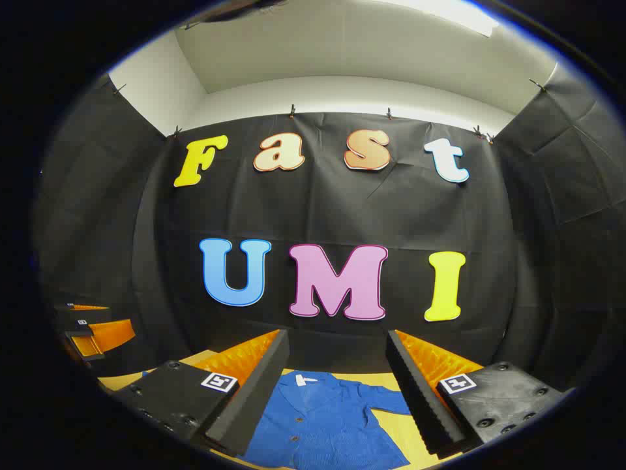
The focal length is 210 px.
> How far into the scene is point 449,220, counting from the camera?
Measured from the camera, point 449,220 is 73.1 centimeters away.
> Can you tell me whether point 400,94 or point 289,192 is closer to the camera?
In this photo, of point 400,94 and point 289,192, the one closer to the camera is point 289,192.
> Compute the depth of point 316,349 in camera coordinates.
The image puts point 316,349 at a depth of 71.0 centimeters.
> Distance of point 242,277 from the lens?
In this image, the depth of point 242,277 is roughly 78.2 centimeters.
> From the camera, how far is point 513,195?
The depth of point 513,195 is 68.5 centimeters.
> What's the depth of point 227,105 in this frame?
The range from the camera to point 227,105 is 109.7 centimeters.
